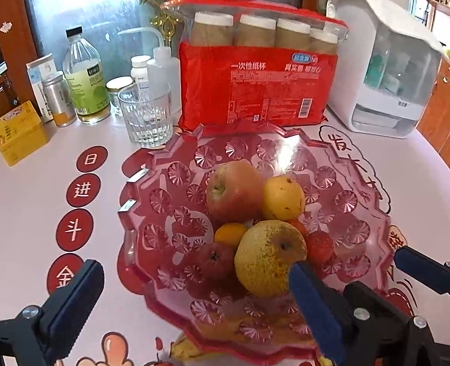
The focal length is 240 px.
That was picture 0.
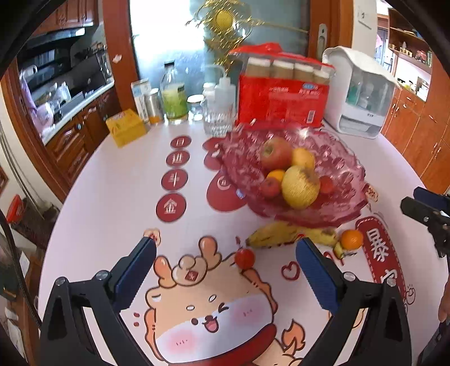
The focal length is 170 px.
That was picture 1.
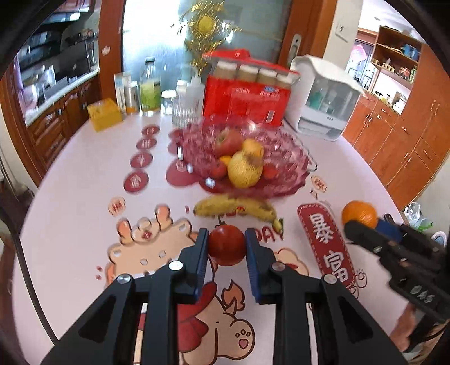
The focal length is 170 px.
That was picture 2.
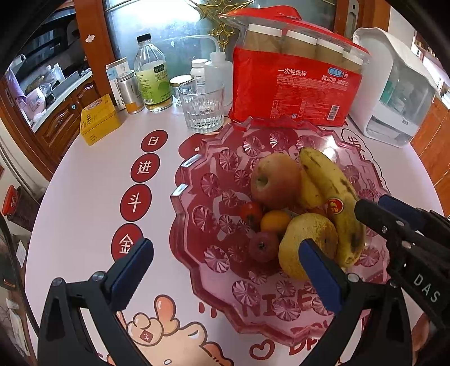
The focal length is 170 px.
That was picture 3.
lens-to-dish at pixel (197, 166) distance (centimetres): 18.6
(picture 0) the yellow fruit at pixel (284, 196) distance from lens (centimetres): 24.8
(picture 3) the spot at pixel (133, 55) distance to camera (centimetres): 31.5
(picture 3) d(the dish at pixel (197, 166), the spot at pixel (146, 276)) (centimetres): 14.8
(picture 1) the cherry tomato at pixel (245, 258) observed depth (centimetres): 20.8
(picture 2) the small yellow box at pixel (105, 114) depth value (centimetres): 41.2
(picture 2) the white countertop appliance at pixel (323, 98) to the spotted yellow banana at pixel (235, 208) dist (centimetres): 53.4
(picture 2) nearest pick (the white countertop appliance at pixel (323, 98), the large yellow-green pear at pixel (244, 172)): large yellow-green pear
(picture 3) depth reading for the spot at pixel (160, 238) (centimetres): 20.8
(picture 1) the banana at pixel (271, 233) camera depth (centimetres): 22.1
